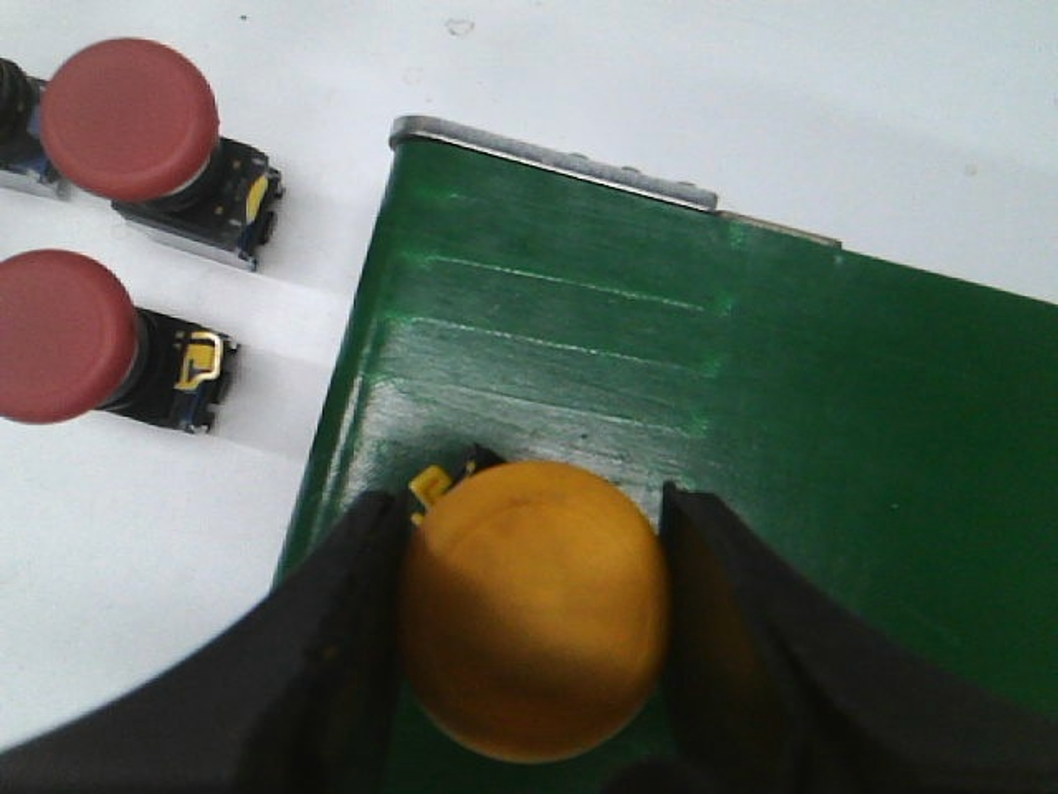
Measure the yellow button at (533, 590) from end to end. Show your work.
Real span ≈ 3.9 cm
Edge pixels: (533, 462), (533, 761)
Span in pixels = 761 − 462 = 299 px
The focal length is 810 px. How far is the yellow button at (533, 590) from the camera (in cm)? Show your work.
Distance = focal length × real span ÷ span in pixels = 810 × 3.9 ÷ 299 = 10.6 cm
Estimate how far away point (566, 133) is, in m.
0.271
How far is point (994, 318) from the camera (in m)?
0.200
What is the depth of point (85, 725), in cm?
6.5
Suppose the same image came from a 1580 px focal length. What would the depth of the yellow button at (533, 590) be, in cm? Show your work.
Distance = focal length × real span ÷ span in pixels = 1580 × 3.9 ÷ 299 = 20.6 cm
